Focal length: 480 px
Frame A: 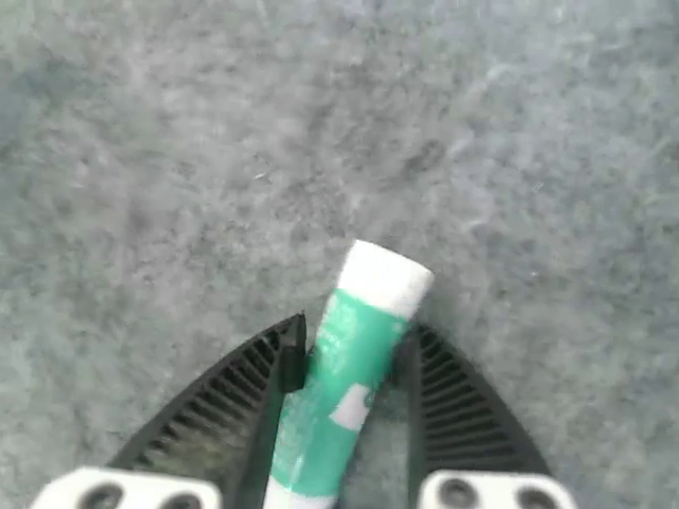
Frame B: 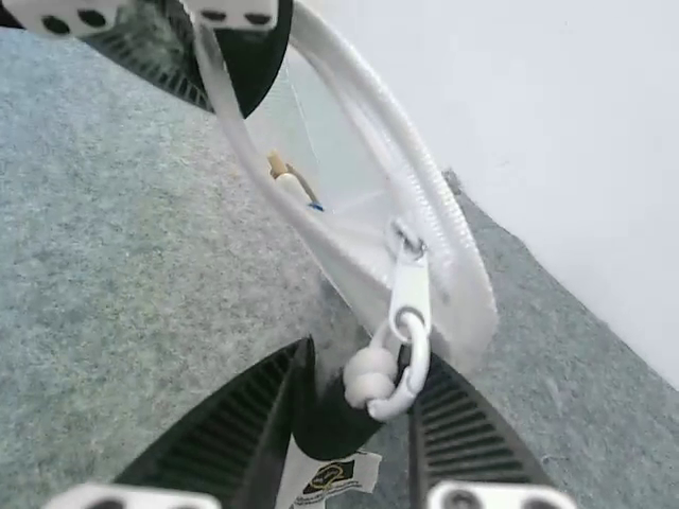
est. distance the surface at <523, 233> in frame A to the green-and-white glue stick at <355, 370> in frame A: 5 cm
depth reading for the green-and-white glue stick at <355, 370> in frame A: 12 cm
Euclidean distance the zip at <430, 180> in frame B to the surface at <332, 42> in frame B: 5 cm
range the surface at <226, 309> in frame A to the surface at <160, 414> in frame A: 4 cm
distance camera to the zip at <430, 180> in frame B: 13 cm
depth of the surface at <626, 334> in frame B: 39 cm
